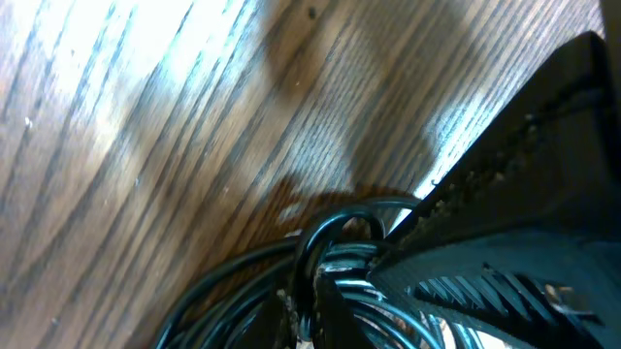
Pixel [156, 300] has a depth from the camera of 4 in.
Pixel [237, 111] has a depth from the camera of 4 in.
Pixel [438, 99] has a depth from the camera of 4 in.
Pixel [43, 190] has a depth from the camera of 4 in.
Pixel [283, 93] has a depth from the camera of 4 in.
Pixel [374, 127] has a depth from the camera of 4 in.
